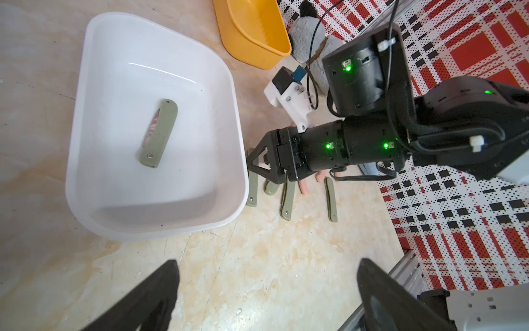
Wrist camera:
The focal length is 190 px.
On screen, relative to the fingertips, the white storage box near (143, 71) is higher.
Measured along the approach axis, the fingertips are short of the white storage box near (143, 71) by 236 millimetres.
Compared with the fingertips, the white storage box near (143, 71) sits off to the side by 179 millimetres left.
